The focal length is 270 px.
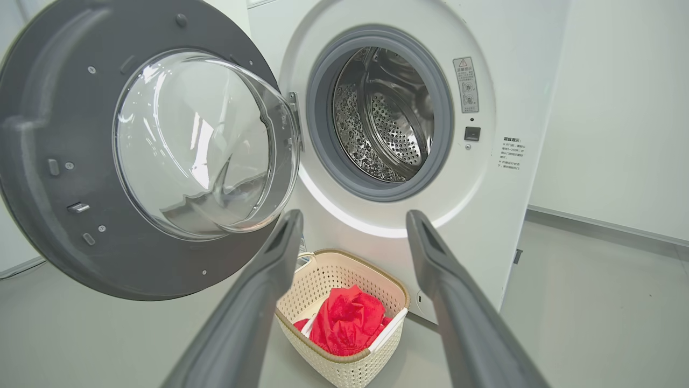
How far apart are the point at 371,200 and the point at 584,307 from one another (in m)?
0.570

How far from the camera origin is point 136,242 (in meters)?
0.300

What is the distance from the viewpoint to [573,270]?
27.57 inches

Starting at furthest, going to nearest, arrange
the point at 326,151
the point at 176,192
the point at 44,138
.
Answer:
the point at 326,151, the point at 176,192, the point at 44,138

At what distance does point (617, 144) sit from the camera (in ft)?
2.235

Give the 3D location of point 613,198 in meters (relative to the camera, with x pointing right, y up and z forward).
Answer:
(0.801, -0.018, 0.741)

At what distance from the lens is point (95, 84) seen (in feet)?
0.816

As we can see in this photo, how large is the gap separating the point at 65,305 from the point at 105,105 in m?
0.831

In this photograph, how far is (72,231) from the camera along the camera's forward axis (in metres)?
0.242

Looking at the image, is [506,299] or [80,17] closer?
[80,17]

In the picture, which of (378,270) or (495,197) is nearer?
(495,197)

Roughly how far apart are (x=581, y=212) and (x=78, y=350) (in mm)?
1432

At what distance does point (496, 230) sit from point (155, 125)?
19.00 inches

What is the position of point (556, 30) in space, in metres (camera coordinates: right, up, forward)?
(0.240, 0.180, 0.280)

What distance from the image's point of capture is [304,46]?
48.3cm

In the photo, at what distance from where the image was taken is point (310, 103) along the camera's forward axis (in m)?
0.529

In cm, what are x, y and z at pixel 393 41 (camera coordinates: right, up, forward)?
(7.8, 22.7, 39.4)

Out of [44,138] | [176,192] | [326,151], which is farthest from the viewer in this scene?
[326,151]

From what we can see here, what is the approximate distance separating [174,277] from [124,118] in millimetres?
207

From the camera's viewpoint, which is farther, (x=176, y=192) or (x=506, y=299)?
(x=506, y=299)

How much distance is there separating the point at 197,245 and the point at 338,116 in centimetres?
38.4

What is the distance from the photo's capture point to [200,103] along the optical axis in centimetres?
33.6

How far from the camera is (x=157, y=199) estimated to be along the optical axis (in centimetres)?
31.3
